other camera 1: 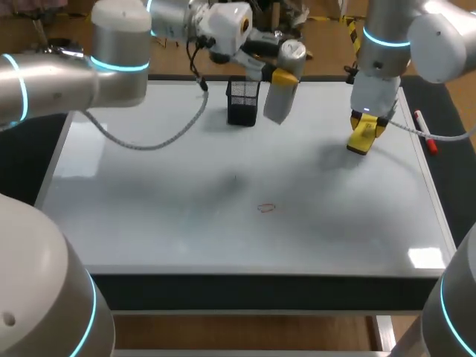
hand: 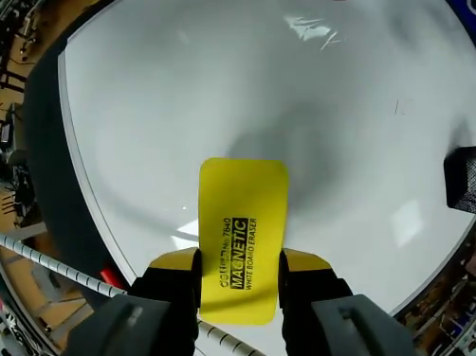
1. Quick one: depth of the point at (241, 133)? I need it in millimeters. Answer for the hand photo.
163
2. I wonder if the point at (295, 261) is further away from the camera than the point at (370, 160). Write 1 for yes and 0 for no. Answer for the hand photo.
0
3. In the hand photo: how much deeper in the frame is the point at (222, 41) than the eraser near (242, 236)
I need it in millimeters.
61
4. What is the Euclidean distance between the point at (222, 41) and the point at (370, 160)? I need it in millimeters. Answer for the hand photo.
183
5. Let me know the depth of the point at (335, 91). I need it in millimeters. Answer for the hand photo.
158
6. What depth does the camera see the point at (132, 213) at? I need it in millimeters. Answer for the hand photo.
171
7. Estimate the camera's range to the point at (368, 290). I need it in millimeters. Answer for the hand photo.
169
